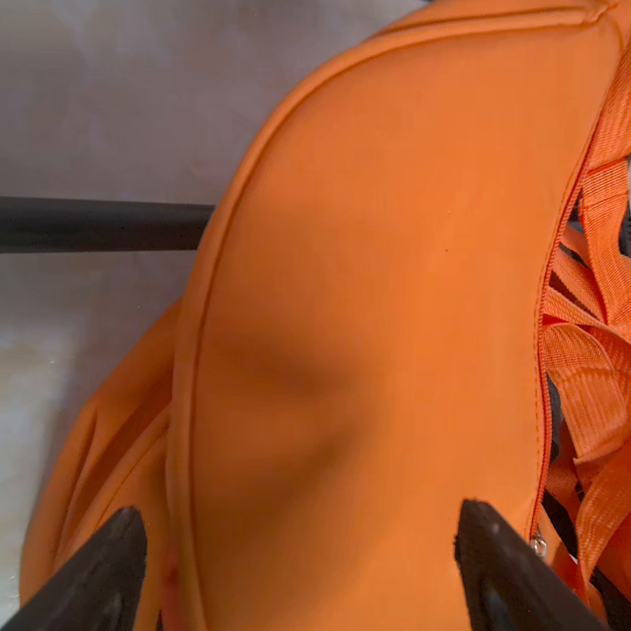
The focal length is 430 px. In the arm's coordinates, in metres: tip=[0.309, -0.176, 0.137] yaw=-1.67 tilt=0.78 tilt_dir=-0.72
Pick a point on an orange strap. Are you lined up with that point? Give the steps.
Orange strap: pixel (612, 316)
Spot straight below the gripper: (168, 442)
Error right in the picture ≈ 0.258 m
Error up in the picture ≈ 0.060 m
Picture right, in the arm's axes = (cos(yaw), sin(yaw)) = (cos(-1.67), sin(-1.67)) = (-0.099, -0.995)
Picture up, in the arm's axes = (-sin(yaw), cos(yaw)) = (0.995, -0.099)
Move = error right * picture right + error up * picture up = 0.258 * (-0.099, -0.995) + 0.060 * (0.995, -0.099) = (0.034, -0.263) m
Goal = tip + move = (0.309, -0.176) + (0.034, -0.263) = (0.343, -0.439) m
Distance to move = sqrt(0.034^2 + (-0.263)^2) = 0.265 m
Lined up (within 0.02 m)? 0.265 >= 0.02, so no
